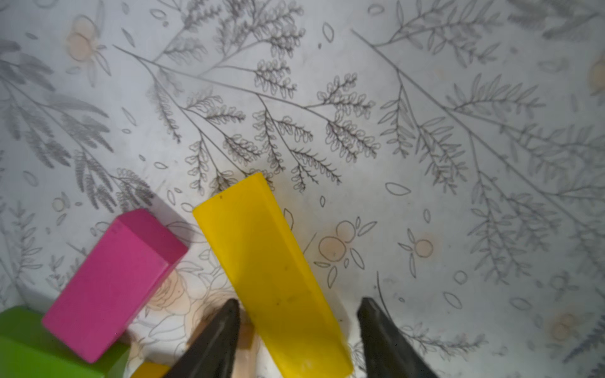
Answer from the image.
### Give me the in-plane correction for aiming the gripper at the magenta block at <137, 252>.
1. 68 mm to the right, 27 mm down
2. 68 mm to the right, 27 mm up
3. 68 mm to the left, 27 mm up
4. 68 mm to the left, 27 mm down
3.

### how far to strafe and how far to raise or lower to aim at the long yellow block at <240, 219>
1. 24 mm to the left, 40 mm down
2. 24 mm to the left, 40 mm up
3. 24 mm to the right, 40 mm up
4. 24 mm to the right, 40 mm down
2.

### How far forward is the long yellow block at <240, 219>, measured from the fingertips along where the gripper points in millimeters? A rough figure will do.
7 mm

